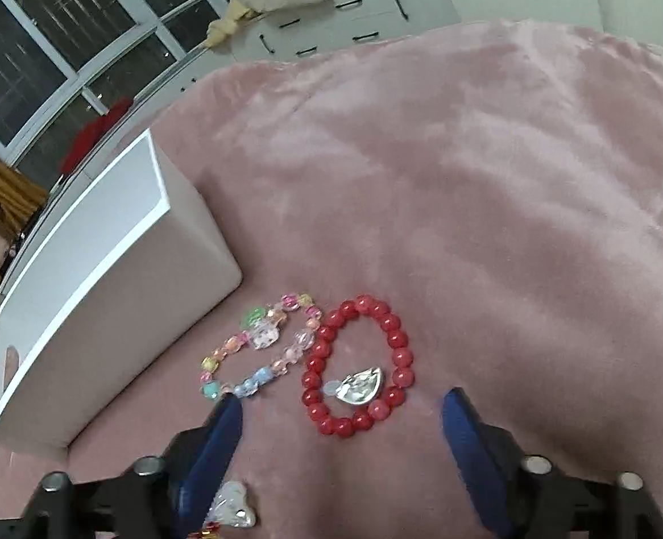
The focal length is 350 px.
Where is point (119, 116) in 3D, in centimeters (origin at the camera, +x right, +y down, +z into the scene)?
(-113.4, -84.7, 149.7)

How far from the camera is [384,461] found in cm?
13.5

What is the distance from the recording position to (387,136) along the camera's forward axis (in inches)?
9.46

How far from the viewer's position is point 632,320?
9.6 cm

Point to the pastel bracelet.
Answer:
(258, 349)

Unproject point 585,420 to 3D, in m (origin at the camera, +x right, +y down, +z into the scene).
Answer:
(0.094, 0.054, 0.095)

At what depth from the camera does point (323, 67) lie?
0.438 metres

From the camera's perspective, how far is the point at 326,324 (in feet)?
0.634

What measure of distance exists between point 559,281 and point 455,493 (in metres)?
0.097

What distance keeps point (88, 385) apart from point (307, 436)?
203mm

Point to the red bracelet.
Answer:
(357, 366)

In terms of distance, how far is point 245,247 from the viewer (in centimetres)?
27.1

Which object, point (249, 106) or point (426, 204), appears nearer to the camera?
point (426, 204)

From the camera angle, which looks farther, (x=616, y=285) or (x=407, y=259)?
(x=407, y=259)

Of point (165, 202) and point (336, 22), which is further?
point (336, 22)

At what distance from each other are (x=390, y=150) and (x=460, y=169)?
6.5 cm

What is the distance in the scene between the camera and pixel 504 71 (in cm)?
21.6

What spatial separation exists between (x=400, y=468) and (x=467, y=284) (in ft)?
0.288

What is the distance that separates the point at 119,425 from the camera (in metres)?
0.230

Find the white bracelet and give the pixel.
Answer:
[230,505]
